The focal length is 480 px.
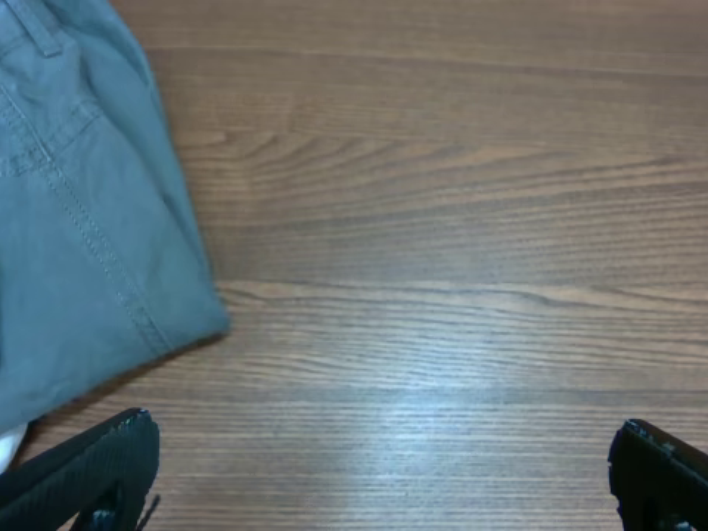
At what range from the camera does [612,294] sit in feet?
1.079

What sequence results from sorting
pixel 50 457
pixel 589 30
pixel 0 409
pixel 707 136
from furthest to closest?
1. pixel 589 30
2. pixel 707 136
3. pixel 0 409
4. pixel 50 457

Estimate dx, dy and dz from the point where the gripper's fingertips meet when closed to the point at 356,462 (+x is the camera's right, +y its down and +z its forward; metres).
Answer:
(-0.004, 0.081, 0.185)

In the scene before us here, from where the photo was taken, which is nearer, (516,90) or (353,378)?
(353,378)

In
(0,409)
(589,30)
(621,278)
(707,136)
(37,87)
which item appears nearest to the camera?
(0,409)

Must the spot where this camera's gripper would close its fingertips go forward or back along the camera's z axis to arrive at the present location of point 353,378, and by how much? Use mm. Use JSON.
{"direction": "forward", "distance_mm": 206}

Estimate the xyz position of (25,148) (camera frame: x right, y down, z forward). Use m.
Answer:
(-0.178, -0.064, 0.273)

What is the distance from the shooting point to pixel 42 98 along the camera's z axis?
0.278 metres

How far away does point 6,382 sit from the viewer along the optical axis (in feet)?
0.805

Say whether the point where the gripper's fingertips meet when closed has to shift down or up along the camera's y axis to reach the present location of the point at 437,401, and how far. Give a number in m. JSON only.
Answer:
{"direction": "down", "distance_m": 0.051}

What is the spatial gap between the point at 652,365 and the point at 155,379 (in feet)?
1.055

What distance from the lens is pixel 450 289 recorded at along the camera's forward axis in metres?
0.326

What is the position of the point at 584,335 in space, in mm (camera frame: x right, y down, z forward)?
(158, 48, 316)

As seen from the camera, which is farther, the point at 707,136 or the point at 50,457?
the point at 707,136

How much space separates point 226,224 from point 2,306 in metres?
0.135

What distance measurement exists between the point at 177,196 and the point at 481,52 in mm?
293

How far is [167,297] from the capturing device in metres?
0.269

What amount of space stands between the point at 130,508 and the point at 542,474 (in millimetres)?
259

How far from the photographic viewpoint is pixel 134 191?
27.6 cm

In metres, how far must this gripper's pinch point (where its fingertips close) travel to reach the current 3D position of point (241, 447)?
0.213

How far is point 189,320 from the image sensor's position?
275 mm

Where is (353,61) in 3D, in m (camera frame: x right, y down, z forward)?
(0.000, -0.174, 0.410)

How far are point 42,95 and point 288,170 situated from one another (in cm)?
15.3

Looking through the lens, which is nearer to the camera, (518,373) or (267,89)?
(518,373)

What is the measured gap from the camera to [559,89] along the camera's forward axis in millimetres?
406

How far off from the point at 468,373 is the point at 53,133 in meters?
0.279

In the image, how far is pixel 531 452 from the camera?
0.285 meters
